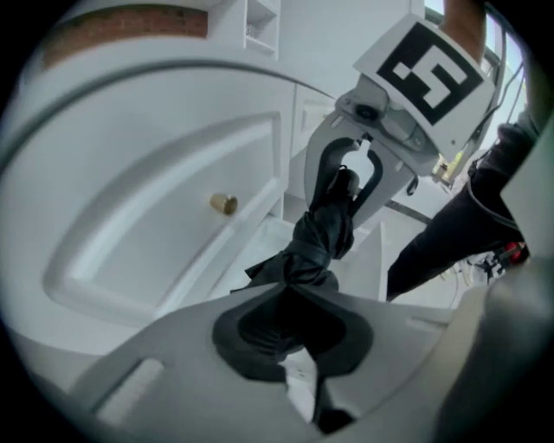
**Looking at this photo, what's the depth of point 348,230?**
13.5 centimetres

